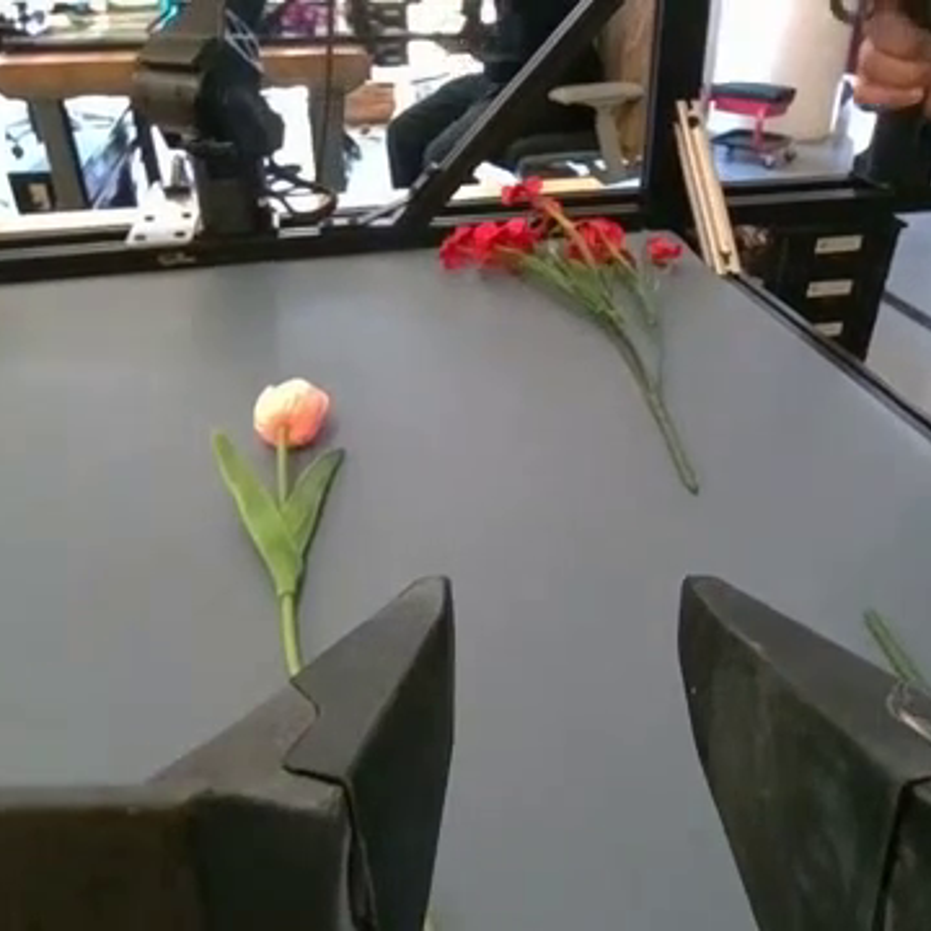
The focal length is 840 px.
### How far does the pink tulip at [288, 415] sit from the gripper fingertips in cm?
approx. 33.8 cm

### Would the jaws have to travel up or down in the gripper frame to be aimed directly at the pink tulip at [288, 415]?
down

